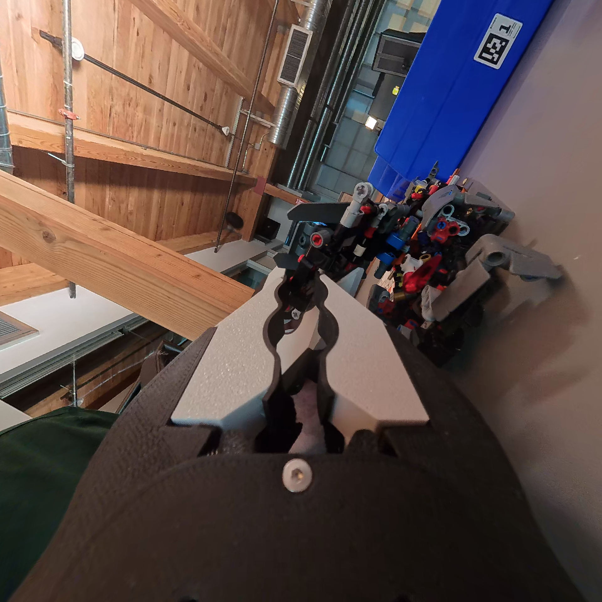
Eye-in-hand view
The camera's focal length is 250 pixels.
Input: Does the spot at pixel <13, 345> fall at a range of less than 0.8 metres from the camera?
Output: No.
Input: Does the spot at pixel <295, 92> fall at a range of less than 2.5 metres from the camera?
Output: No.
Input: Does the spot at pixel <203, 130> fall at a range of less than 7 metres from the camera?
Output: Yes.
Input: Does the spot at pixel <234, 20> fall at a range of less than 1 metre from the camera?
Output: No.
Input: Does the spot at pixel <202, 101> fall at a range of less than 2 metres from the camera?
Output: No.
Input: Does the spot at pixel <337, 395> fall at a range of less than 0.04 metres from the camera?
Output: No.
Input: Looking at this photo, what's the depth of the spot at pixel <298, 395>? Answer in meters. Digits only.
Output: 0.21
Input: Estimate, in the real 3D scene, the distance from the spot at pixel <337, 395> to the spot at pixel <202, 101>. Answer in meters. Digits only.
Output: 4.57
